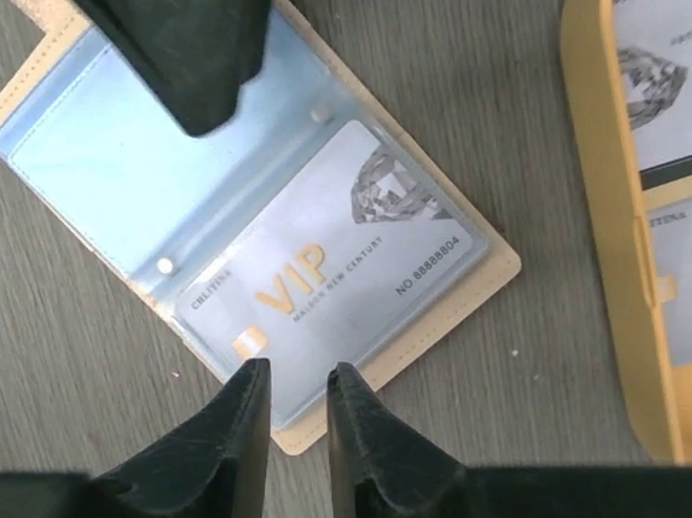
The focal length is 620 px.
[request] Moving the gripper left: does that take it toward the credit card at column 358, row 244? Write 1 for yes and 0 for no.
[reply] 0
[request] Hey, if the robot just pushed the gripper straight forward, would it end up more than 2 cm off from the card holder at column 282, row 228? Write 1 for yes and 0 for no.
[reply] 0
